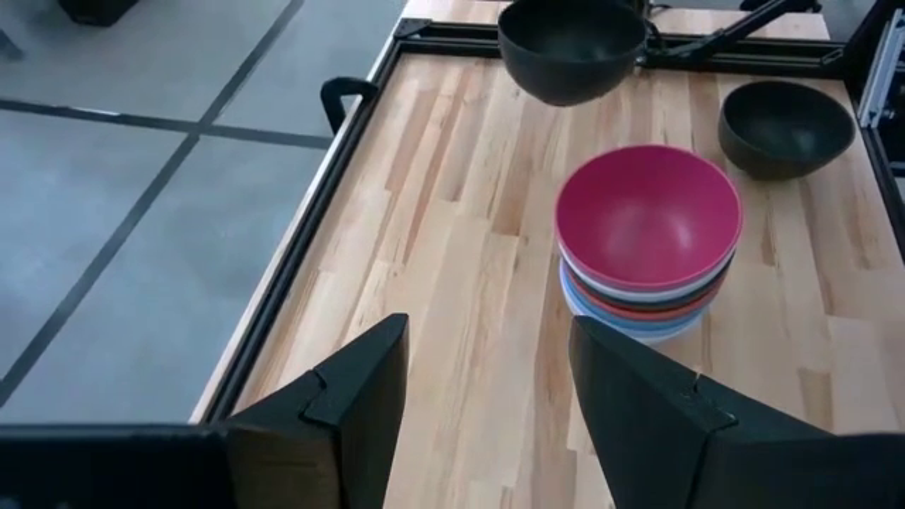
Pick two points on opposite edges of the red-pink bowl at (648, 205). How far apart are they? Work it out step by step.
Actual size ≈ 15.1 cm
Opposite edges: (556, 218), (741, 218)
Apparent size = 741 − 556 = 185 px
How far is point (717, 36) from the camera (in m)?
0.709
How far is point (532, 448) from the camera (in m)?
0.460
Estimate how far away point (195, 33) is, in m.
2.671
